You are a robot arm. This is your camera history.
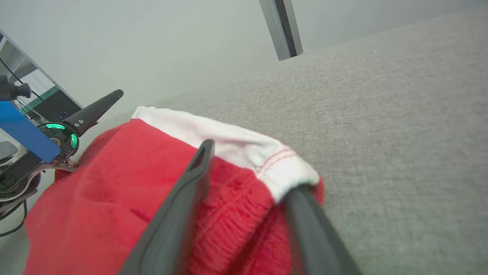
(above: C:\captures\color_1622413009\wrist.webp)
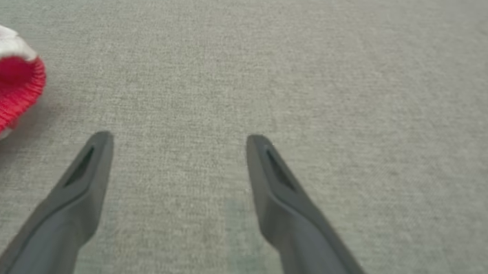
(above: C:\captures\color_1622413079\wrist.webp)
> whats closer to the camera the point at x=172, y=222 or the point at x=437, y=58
the point at x=172, y=222
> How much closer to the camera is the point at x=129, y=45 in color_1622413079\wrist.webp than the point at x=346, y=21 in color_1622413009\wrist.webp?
25.3 centimeters
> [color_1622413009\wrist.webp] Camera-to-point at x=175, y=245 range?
5.9 centimeters
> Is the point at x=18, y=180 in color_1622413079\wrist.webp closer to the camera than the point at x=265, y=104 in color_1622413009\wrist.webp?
yes
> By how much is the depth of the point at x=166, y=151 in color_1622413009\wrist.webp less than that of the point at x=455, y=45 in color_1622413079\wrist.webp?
5.9 centimeters
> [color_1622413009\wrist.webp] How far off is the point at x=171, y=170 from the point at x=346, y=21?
52.5 centimeters
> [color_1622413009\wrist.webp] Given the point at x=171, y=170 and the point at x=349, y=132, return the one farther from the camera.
the point at x=171, y=170
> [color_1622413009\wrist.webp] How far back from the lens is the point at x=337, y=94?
14.5 centimeters
